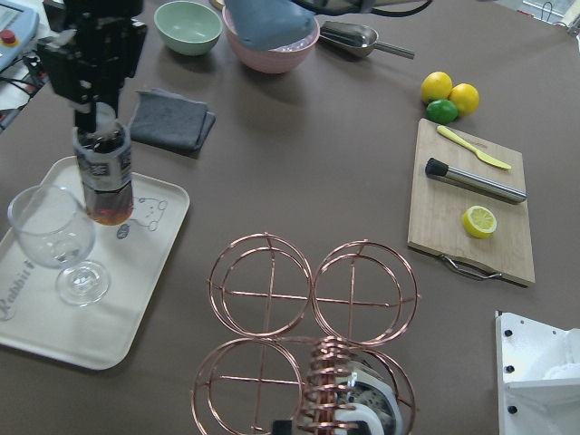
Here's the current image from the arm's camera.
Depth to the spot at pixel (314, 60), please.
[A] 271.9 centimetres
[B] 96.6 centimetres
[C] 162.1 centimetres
[B]
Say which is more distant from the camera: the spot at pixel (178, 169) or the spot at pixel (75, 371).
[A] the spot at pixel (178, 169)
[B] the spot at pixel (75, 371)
[A]
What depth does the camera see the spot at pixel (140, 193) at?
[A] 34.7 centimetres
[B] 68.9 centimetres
[B]
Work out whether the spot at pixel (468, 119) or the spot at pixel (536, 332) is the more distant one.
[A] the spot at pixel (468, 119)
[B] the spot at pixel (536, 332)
[A]
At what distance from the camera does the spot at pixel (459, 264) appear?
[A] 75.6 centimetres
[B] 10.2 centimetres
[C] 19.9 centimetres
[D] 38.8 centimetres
[A]
